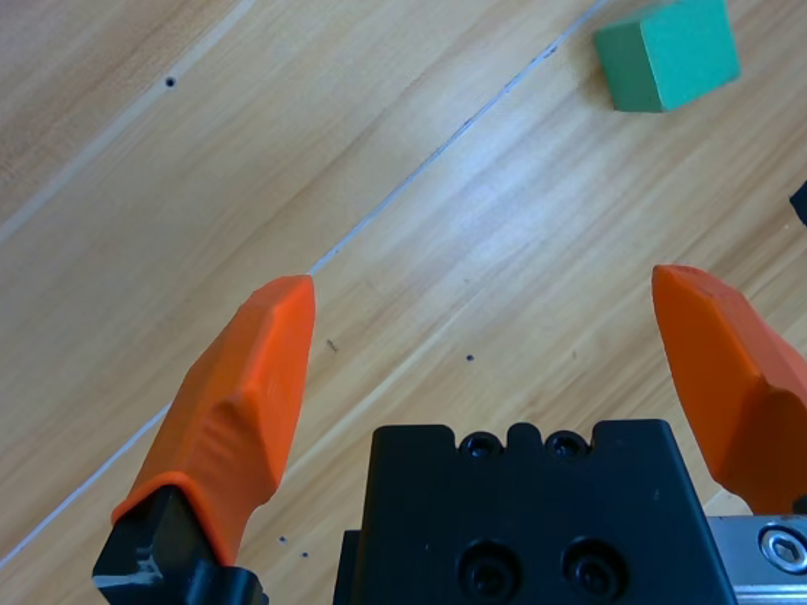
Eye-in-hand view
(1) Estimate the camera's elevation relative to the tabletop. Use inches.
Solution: The camera is at 10 inches.
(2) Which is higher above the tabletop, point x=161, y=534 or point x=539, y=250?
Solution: Point x=161, y=534 is higher.
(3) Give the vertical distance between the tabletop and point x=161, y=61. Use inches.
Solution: Its height is 0 inches.
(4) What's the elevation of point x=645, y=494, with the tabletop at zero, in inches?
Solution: It's 8 inches up.
